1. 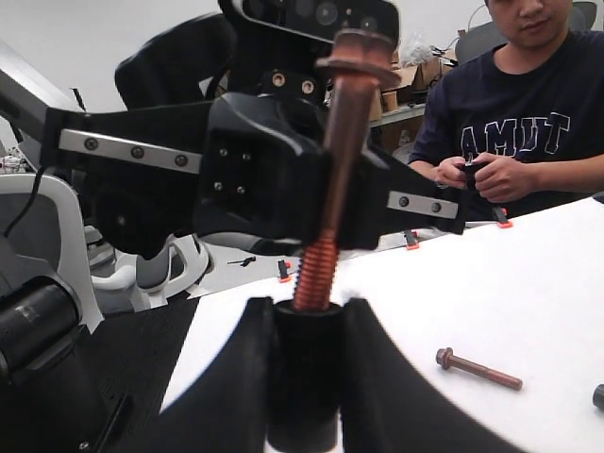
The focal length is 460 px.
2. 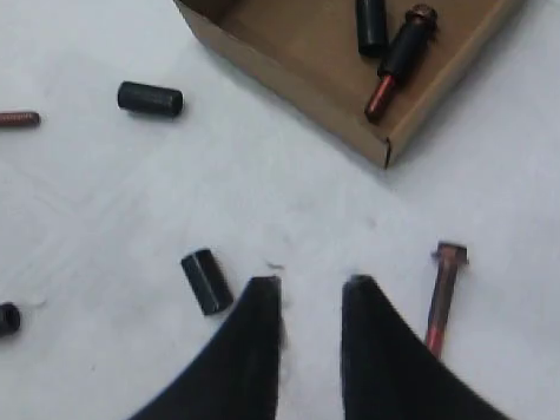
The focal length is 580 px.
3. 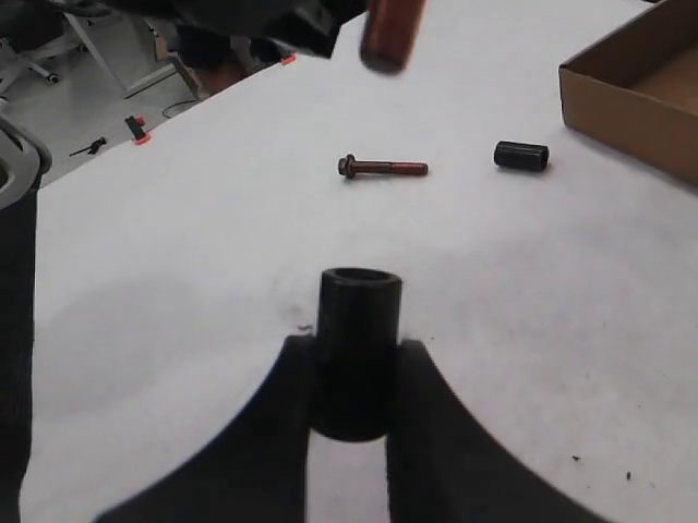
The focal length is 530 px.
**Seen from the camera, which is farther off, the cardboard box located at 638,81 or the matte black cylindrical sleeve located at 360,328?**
cardboard box

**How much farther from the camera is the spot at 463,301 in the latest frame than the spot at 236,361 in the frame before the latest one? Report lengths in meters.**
0.227

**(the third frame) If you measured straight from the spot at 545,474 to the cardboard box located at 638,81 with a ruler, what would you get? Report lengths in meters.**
0.293

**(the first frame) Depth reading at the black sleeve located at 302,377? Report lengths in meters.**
0.102

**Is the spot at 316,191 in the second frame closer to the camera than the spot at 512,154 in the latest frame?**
Yes

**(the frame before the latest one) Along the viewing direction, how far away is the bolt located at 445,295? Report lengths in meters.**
0.290

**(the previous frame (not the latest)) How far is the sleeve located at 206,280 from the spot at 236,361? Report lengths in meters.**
0.217

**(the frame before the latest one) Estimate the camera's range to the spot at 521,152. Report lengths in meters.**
0.305

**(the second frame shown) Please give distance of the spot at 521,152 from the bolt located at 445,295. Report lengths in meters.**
0.089

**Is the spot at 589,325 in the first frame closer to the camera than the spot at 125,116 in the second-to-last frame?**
No

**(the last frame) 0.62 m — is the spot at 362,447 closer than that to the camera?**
Yes

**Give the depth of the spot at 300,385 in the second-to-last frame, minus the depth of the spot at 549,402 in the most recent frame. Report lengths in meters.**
0.041

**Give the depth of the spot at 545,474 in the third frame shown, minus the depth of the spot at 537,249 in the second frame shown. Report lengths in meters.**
-0.058

